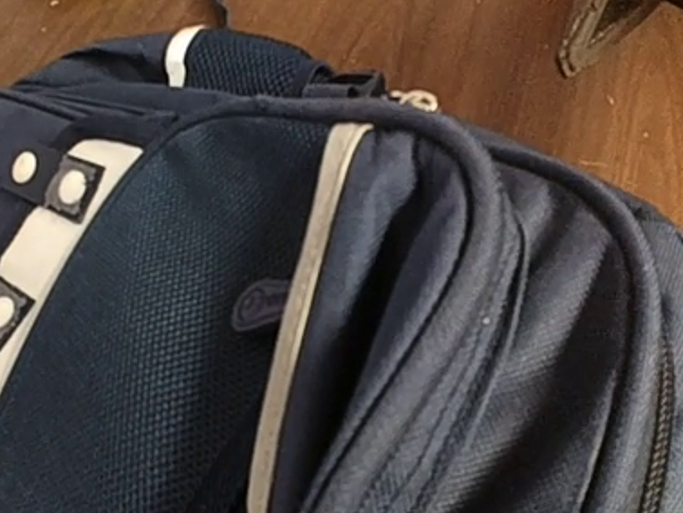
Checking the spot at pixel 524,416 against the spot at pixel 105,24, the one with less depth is the spot at pixel 524,416.
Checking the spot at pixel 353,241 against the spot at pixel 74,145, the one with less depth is the spot at pixel 353,241.
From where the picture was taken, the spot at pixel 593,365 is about 10.4 cm away.
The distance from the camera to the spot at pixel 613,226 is 12.2 cm.
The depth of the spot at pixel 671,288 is 12.2 cm.
